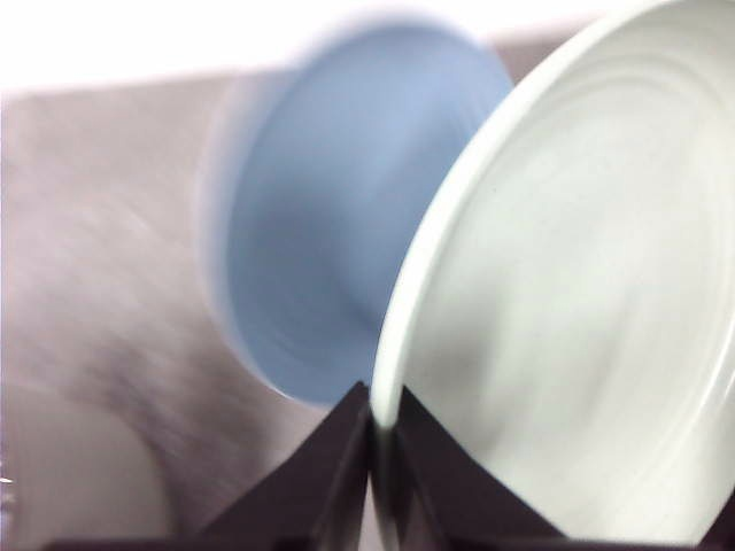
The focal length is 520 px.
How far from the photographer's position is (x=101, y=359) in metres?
0.476

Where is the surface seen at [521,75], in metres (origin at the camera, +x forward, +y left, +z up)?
(0.436, -0.120, 0.166)

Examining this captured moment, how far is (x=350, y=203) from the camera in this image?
0.280m

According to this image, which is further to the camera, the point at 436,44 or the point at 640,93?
the point at 436,44

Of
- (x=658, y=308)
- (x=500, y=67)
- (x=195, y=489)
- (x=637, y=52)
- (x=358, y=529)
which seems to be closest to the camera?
(x=358, y=529)

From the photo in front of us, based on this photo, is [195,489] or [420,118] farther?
[195,489]

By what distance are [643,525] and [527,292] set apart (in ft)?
0.357

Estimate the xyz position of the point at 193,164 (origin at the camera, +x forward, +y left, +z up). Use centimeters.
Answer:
(56.0, 19.8, 11.8)

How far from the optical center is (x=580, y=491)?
0.178 meters

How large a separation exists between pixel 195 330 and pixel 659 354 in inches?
14.56

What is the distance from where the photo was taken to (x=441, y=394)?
5.35 inches

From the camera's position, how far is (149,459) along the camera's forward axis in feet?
1.244

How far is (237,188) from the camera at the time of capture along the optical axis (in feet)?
0.718

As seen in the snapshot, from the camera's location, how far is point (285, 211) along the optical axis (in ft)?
0.813

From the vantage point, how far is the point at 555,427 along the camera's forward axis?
0.558 ft

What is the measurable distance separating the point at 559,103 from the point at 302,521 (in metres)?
0.106

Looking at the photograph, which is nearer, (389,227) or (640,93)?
(640,93)

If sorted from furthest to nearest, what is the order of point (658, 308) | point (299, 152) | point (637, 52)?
point (299, 152)
point (658, 308)
point (637, 52)

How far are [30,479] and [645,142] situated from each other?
1.035 ft

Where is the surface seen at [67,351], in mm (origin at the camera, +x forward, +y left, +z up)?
(497, 295, -74)

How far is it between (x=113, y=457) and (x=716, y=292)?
350mm

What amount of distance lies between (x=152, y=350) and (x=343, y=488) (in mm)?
425

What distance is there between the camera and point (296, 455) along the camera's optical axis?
0.089 metres
